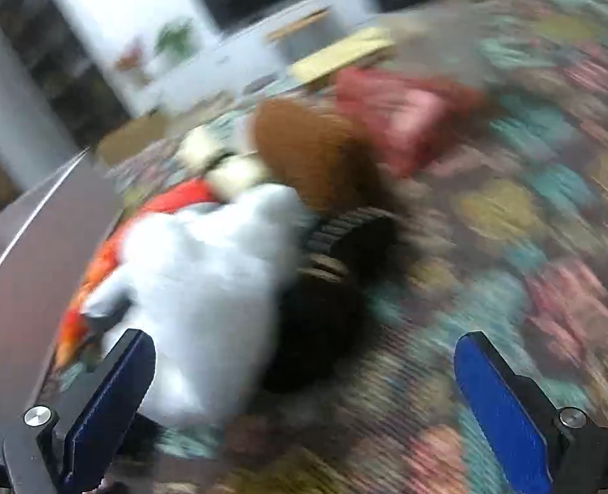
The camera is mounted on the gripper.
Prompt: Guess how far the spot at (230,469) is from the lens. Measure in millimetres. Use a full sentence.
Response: Looking through the camera, the spot at (230,469) is about 171 mm away.

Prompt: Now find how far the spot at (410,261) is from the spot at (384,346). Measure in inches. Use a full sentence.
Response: The vector from the spot at (384,346) to the spot at (410,261) has a length of 2.1 in.

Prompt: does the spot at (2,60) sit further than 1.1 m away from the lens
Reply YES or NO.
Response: YES.

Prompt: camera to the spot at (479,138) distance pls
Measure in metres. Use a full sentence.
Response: The depth of the spot at (479,138) is 0.266 m.

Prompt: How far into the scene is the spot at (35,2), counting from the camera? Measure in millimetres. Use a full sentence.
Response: The spot at (35,2) sits 2291 mm from the camera.

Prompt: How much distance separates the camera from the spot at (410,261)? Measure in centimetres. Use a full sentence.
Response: The camera is separated from the spot at (410,261) by 21.7 cm.

